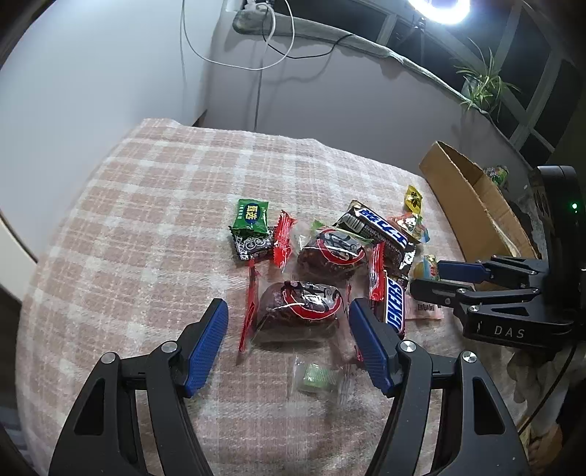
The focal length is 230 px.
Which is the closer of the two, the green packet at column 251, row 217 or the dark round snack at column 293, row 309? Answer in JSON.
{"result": "dark round snack"}
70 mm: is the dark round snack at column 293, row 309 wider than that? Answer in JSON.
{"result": false}
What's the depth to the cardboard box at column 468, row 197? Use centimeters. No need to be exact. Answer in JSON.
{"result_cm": 21}
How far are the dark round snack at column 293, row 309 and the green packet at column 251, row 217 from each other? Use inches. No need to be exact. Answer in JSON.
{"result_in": 3}
